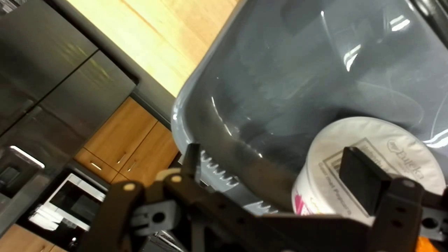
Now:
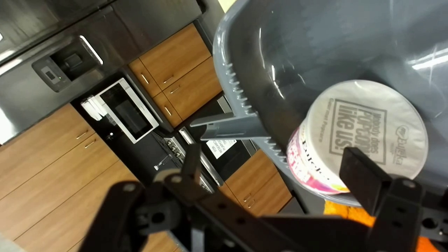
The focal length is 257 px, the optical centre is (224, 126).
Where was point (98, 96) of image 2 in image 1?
[48, 202]
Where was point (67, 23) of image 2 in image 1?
out of view
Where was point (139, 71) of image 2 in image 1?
[87, 161]
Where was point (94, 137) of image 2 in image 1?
[54, 250]
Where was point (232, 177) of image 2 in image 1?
hidden
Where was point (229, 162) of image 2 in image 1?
hidden
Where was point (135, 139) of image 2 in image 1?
hidden
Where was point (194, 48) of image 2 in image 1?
[138, 119]
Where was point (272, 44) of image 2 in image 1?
[227, 107]
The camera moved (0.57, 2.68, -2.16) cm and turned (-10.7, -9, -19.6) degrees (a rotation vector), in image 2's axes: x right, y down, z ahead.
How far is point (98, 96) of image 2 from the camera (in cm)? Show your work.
Same point in image 1: (48, 202)
Lens distortion: small
Corrected for the turn = (48, 202) rotated by (10.7, 9, 19.6) degrees = (98, 99)
Parallax in y = 99 - 96 = 3 px, too small to triangulate
Estimated depth ≈ 201.0 cm
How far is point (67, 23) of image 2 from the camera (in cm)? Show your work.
Same point in image 1: out of view, so can't triangulate
Estimated depth ≈ 156.2 cm
